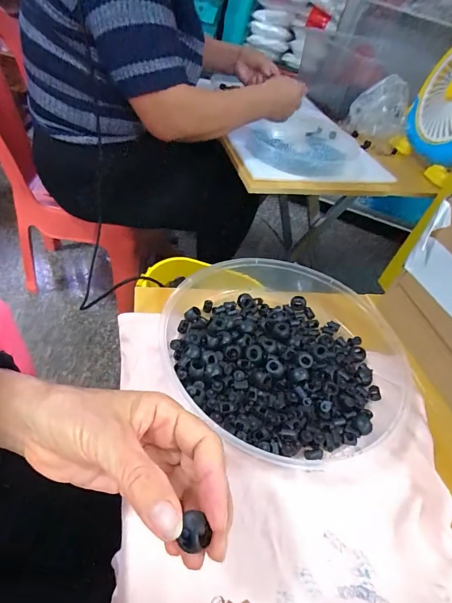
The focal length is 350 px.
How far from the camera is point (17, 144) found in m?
0.92

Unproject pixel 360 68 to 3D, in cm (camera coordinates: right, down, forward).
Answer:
(36.7, -64.3, 106.9)

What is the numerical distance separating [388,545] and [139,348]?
26.3cm

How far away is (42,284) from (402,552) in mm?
1093

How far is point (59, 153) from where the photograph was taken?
0.69 m

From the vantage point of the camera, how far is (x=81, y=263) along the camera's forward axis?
1168 millimetres

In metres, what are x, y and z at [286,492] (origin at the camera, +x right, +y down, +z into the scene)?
(0.045, 0.152, 0.264)

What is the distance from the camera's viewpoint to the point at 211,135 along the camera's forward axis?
0.64 metres

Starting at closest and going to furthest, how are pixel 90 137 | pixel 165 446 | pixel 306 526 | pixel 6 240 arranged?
pixel 165 446 < pixel 306 526 < pixel 90 137 < pixel 6 240

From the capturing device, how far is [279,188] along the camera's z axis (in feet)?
2.19

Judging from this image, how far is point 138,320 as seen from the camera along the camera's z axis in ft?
1.18

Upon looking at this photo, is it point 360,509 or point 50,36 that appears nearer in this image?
point 360,509

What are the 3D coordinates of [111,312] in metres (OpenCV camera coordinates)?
(-0.354, 0.044, 1.025)

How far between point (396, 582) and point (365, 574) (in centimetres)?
2.2

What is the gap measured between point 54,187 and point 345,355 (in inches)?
27.26

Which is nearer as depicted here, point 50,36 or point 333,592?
point 333,592

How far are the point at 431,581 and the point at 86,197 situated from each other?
79.9cm

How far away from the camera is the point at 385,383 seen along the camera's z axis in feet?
1.19

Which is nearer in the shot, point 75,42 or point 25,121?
point 75,42

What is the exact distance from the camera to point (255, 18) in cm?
148.4

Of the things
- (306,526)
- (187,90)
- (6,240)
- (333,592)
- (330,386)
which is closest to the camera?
(333,592)

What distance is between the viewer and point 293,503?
0.26 metres

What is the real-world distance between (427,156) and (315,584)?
0.86 metres
